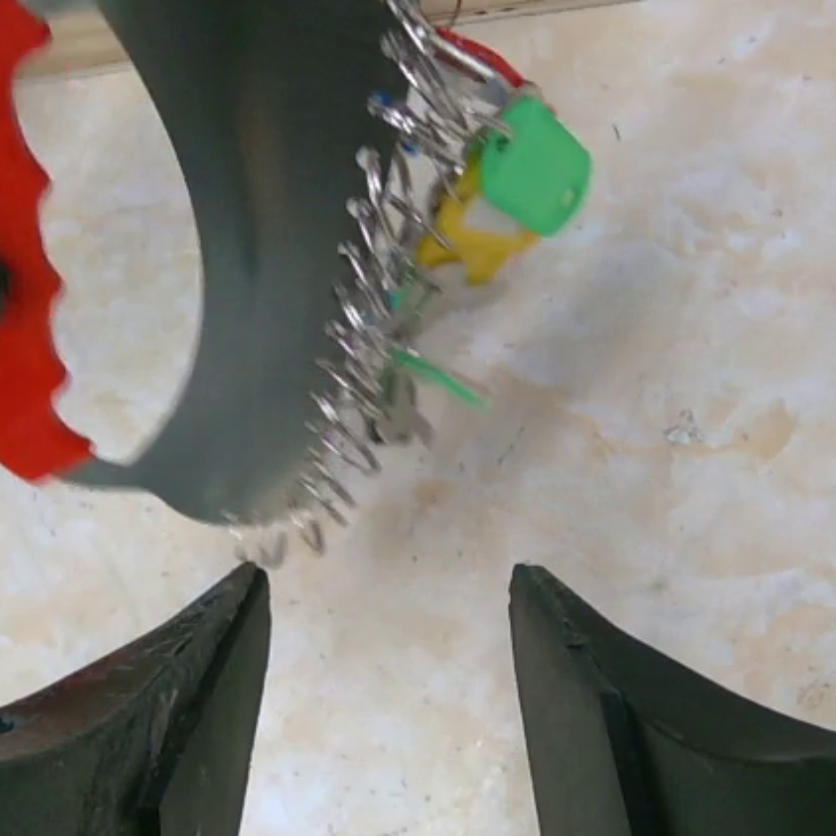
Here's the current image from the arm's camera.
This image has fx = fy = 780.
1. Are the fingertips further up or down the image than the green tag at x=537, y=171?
Down
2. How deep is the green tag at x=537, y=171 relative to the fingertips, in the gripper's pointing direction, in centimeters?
6.6 cm
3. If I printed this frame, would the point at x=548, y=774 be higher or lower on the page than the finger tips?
Lower
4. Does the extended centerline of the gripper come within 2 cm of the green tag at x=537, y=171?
No
